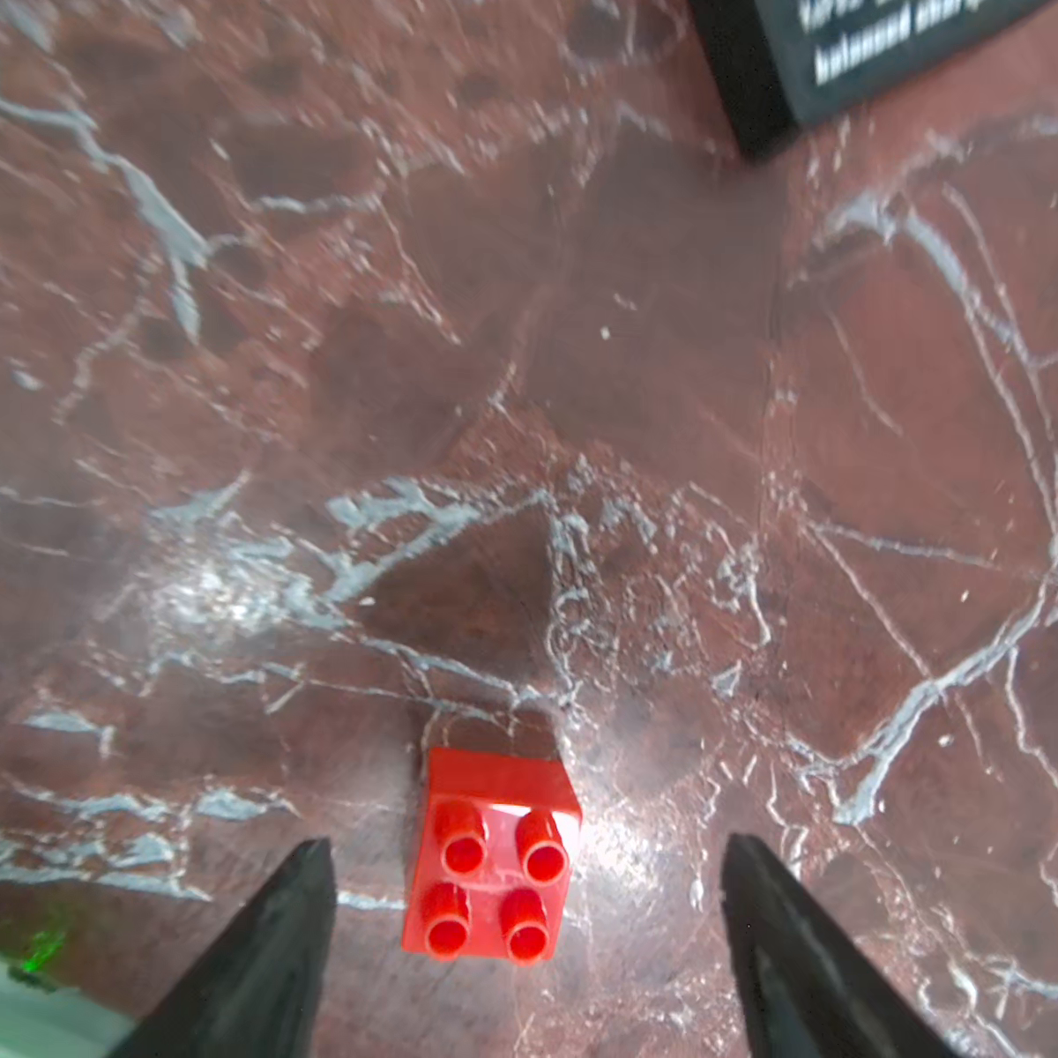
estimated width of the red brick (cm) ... 3.0
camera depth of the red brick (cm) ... 11.5
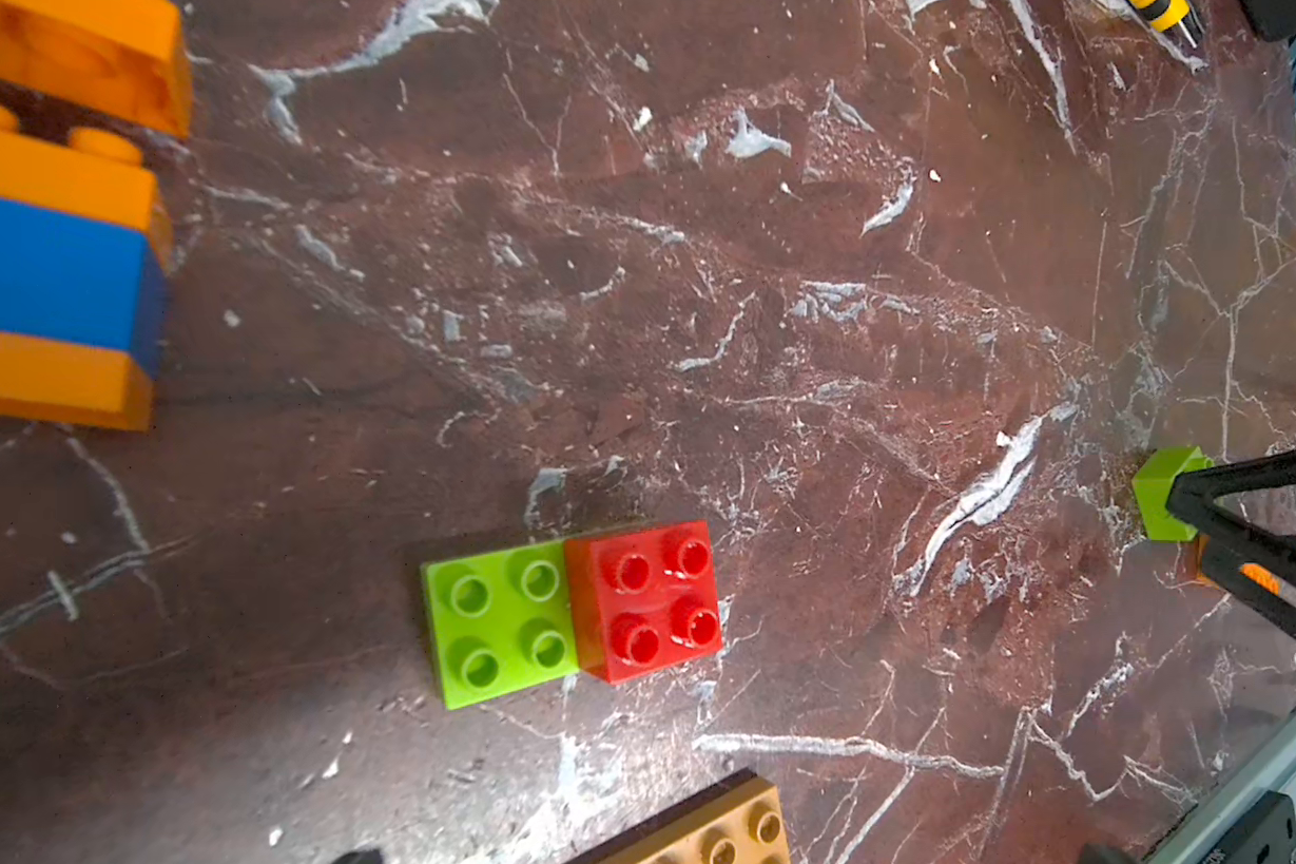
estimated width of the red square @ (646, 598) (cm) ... 3.6
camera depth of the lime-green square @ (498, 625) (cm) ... 16.7
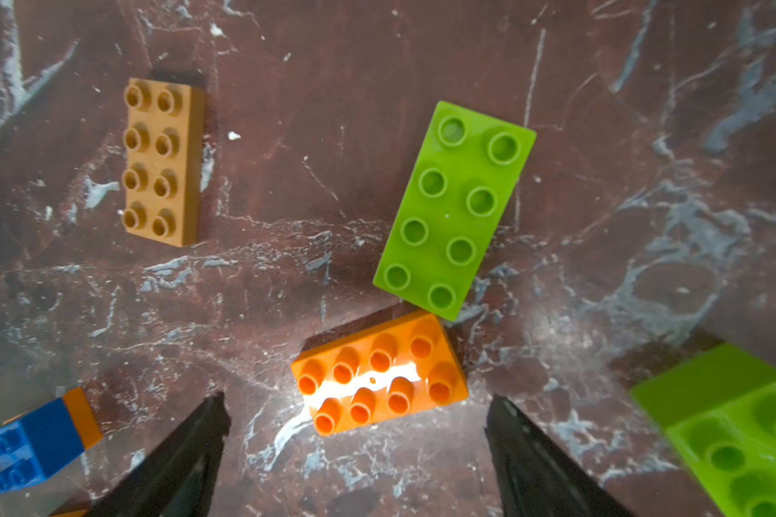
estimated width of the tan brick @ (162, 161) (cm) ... 3.5
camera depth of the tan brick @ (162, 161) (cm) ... 13.3
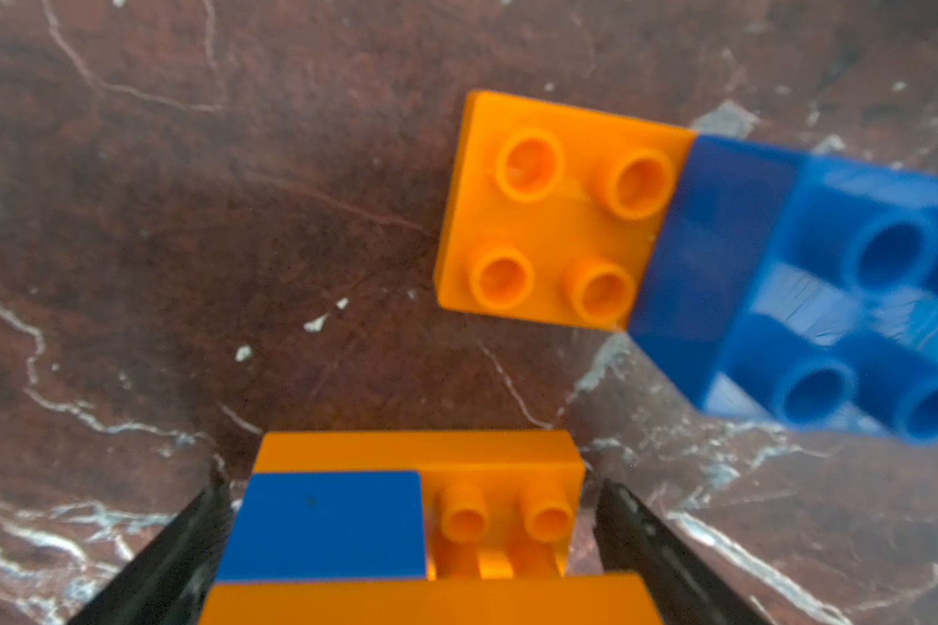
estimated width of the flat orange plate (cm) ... 3.3
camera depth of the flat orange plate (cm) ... 6.5
